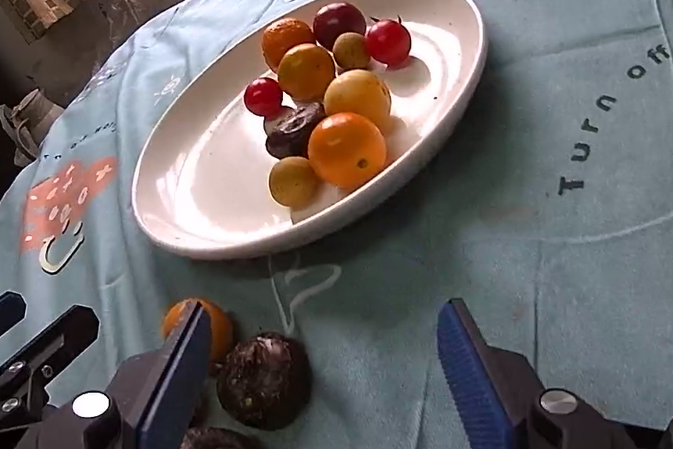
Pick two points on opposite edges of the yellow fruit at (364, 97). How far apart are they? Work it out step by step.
Physical size ~ 3.6 cm
Edge pixels: (328, 87), (391, 106)
Size in the image = sqrt((391 - 328)**2 + (106 - 87)**2) = 66 px
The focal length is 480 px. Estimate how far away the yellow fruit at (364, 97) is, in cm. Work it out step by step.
Distance = focal length * physical size / size in the image = 480 * 3.6 / 66 = 26.2 cm
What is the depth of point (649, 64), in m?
0.190
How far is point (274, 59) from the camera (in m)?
0.343
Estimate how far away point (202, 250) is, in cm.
23.1
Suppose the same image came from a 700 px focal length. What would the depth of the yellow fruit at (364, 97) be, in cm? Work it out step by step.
Distance = focal length * physical size / size in the image = 700 * 3.6 / 66 = 38.2 cm
